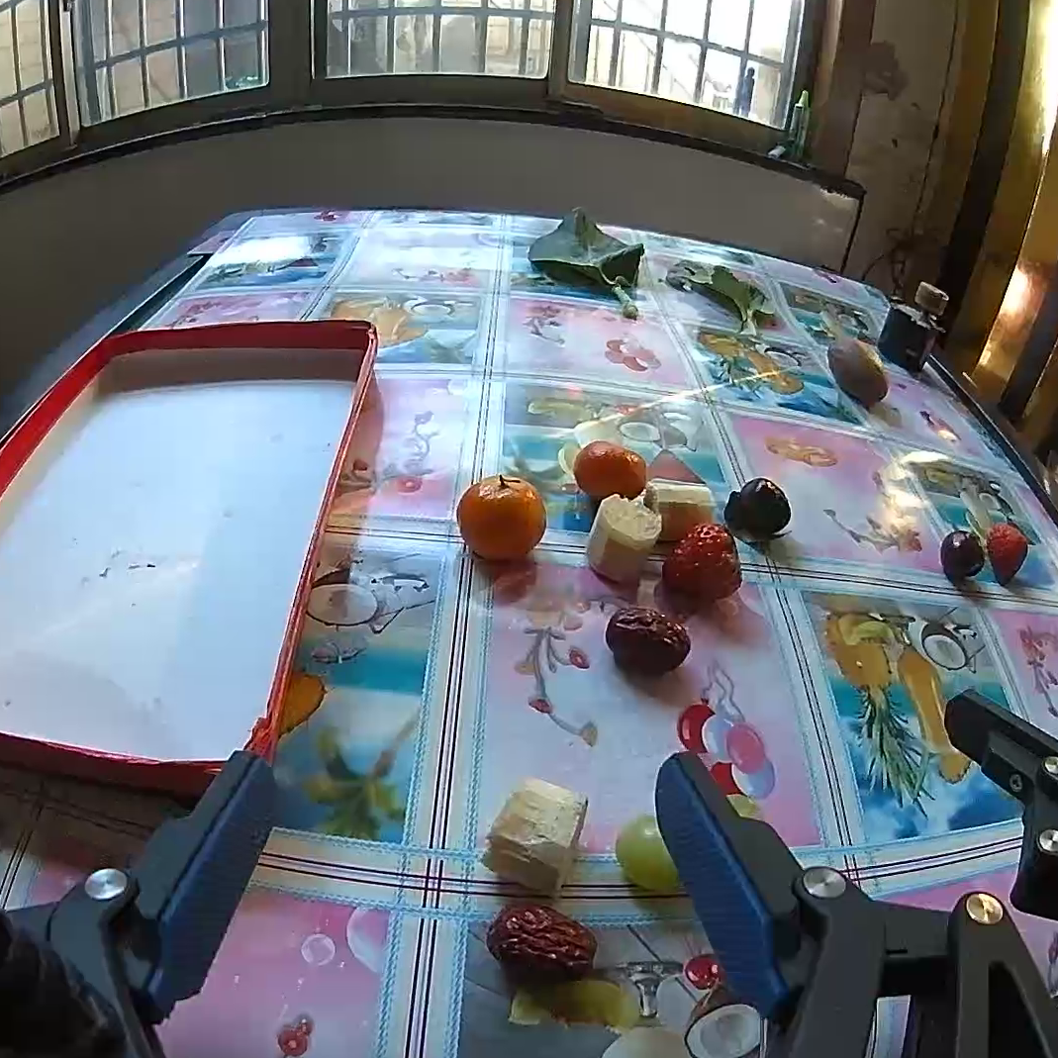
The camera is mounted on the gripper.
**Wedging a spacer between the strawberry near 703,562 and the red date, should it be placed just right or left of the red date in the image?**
right

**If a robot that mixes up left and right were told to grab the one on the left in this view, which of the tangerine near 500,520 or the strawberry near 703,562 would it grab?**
the strawberry

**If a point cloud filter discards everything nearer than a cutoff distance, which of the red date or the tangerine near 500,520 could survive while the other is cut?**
the tangerine

